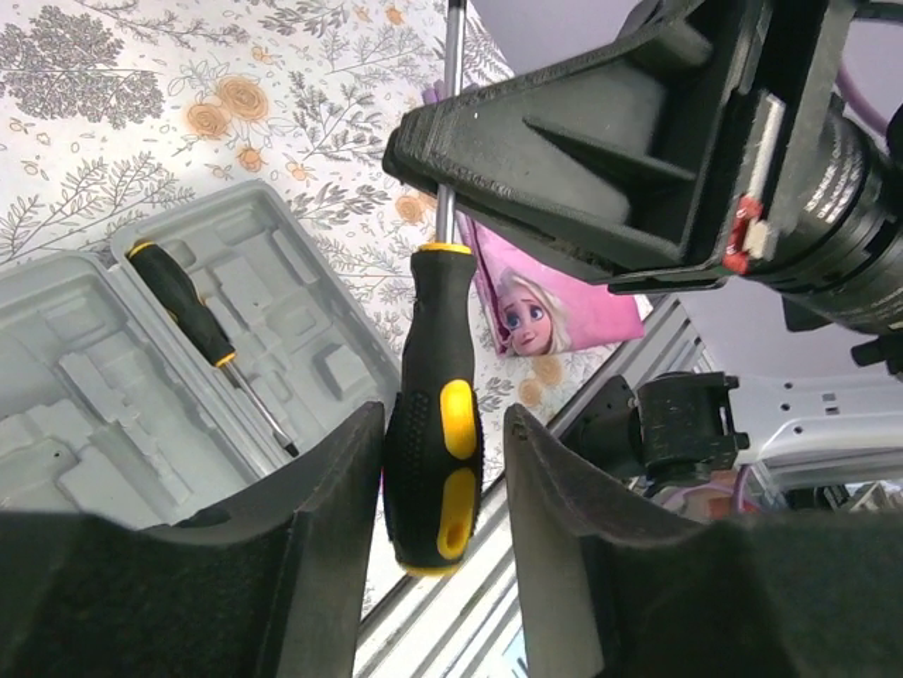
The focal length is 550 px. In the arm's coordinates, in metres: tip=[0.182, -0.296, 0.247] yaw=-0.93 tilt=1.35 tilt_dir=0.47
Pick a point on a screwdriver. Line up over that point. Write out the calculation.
Screwdriver: pixel (433, 437)
Going straight down, the gripper lands at: (440, 415)
Offset right in the image ≈ -0.011 m
Offset up in the image ≈ -0.009 m
Image right, in the arm's axes = (cos(yaw), sin(yaw)) = (cos(-0.93), sin(-0.93)) = (0.598, -0.802)
Image up, in the arm's axes = (-sin(yaw), cos(yaw)) = (0.802, 0.598)
Move = offset right · image right + offset up · image up = -0.011 · (0.598, -0.802) + (-0.009) · (0.802, 0.598) = (-0.014, 0.003) m
New position = tip + move = (0.182, -0.296) + (-0.014, 0.003) = (0.168, -0.293) m
Length of the move = √((-0.014)² + 0.003²) = 0.014 m
Already lined up (within 0.02 m)? 0.014 < 0.02, so yes
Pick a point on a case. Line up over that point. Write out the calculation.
Case: pixel (123, 430)
Going straight down, the gripper lands at: (440, 415)
Offset right in the image ≈ -0.052 m
Offset up in the image ≈ 0.036 m (measured parallel to the ground, though from here the point appears below the landing spot)
Image right, in the arm's axes = (cos(yaw), sin(yaw)) = (cos(-0.93), sin(-0.93)) = (0.598, -0.802)
Image up, in the arm's axes = (-sin(yaw), cos(yaw)) = (0.802, 0.598)
Move = offset right · image right + offset up · image up = -0.052 · (0.598, -0.802) + 0.036 · (0.802, 0.598) = (-0.002, 0.063) m
New position = tip + move = (0.182, -0.296) + (-0.002, 0.063) = (0.180, -0.233) m
Length of the move = √((-0.002)² + 0.063²) = 0.063 m
Already lined up (within 0.02 m)? 0.063 ≥ 0.02, so no
